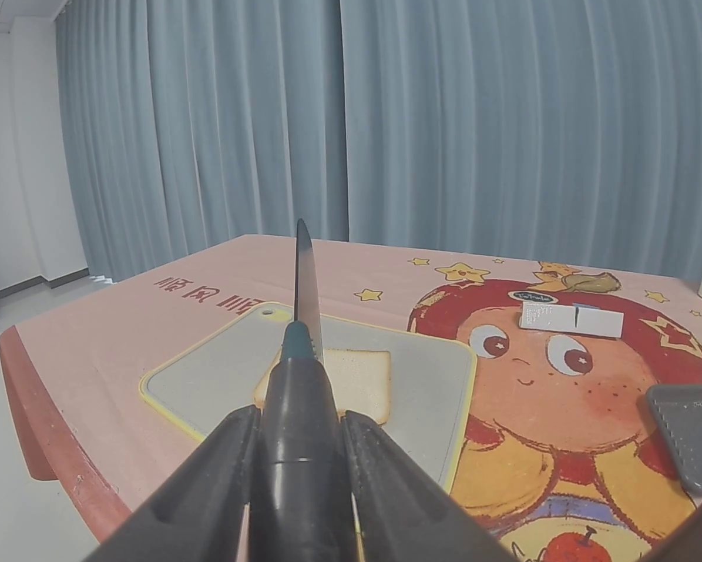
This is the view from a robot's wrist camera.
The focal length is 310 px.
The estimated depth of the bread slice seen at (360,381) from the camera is 23.2 centimeters.
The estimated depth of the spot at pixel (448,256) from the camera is 54.0 centimeters.
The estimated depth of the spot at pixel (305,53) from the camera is 94.8 centimeters.
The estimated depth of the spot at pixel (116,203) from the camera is 184.3 centimeters.
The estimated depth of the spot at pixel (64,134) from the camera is 193.2 centimeters.
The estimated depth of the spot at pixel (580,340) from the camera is 28.4 centimeters.
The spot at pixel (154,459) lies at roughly 16.3 centimeters from the camera.
